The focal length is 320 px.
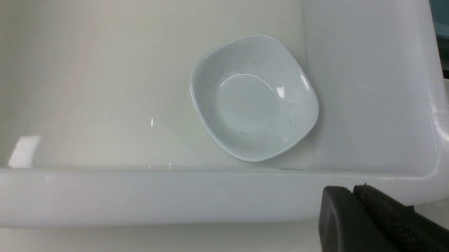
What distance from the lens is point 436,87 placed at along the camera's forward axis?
0.24 metres

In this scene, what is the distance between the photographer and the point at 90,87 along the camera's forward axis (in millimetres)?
314

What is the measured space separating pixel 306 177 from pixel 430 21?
17.1cm

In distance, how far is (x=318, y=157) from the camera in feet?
1.17

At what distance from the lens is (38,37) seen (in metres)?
0.31

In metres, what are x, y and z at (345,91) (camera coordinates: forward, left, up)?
(0.313, -0.118, 0.038)

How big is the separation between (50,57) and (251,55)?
0.21m

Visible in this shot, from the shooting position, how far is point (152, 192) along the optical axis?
169 millimetres

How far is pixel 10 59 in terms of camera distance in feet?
0.99

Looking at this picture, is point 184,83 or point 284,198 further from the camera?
point 184,83

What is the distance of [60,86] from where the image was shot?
0.31 metres

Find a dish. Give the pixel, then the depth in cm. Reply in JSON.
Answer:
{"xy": [253, 98], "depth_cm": 35.5}

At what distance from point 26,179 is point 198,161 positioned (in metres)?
0.18

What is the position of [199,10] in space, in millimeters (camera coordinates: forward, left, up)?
(363, 30, 137)

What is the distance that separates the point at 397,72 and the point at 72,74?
0.965ft

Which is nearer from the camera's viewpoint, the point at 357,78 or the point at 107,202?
the point at 107,202

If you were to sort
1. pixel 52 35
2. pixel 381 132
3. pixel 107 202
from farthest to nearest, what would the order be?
1. pixel 52 35
2. pixel 381 132
3. pixel 107 202

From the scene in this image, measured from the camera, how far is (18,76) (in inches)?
11.81
